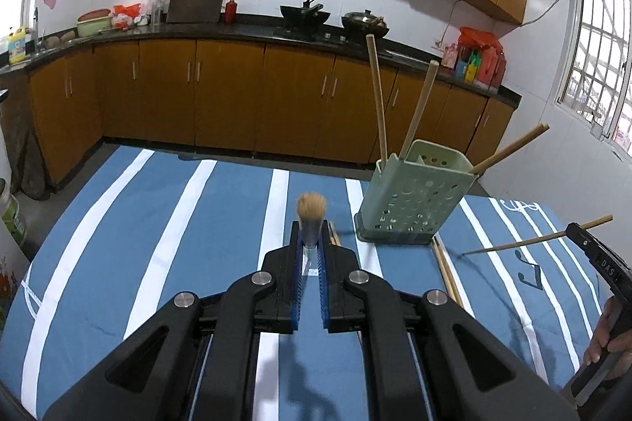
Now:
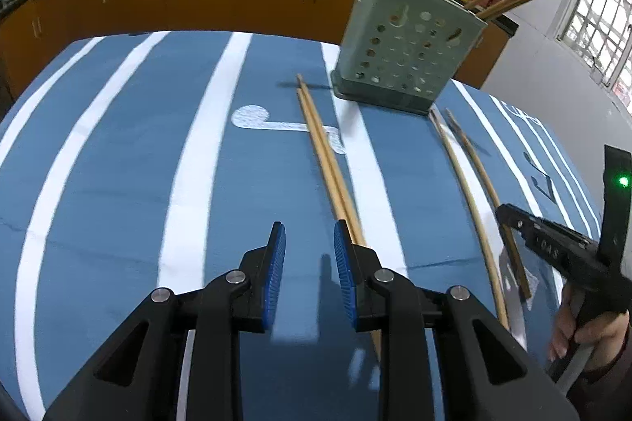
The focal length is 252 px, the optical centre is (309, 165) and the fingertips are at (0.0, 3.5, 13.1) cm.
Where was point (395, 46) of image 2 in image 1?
[405, 206]
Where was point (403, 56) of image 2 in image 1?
[411, 211]
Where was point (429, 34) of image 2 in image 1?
[431, 194]
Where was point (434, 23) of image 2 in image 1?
[435, 186]
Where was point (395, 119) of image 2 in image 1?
[403, 255]
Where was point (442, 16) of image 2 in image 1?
[442, 180]
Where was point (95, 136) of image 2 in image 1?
[174, 271]
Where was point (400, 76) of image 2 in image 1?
[408, 223]
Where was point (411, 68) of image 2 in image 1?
[417, 217]
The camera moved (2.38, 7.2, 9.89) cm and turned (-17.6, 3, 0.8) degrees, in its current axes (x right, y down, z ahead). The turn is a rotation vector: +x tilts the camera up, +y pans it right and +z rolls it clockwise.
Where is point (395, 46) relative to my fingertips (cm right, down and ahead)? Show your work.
Same point in image 1: (405, 206)
Lens distortion: too large to triangulate
Estimated depth ≈ 22.1 cm
Right of the camera ≈ 8.6 cm
Down from the camera ≈ -11.8 cm
Offset = (right, down, depth) − fingertips = (8.6, -11.8, 22.1) − (0.0, 3.5, 13.1) = (8.6, -15.3, 9.0) cm
Between the fingers? no
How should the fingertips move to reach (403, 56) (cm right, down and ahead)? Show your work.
Same point in image 1: (411, 211)
Lens distortion: too large to triangulate
Estimated depth ≈ 22.9 cm
Right of the camera ≈ 9.6 cm
Down from the camera ≈ -11.2 cm
Offset = (right, down, depth) − fingertips = (9.6, -11.2, 22.9) − (0.0, 3.5, 13.1) = (9.6, -14.7, 9.8) cm
Between the fingers? no
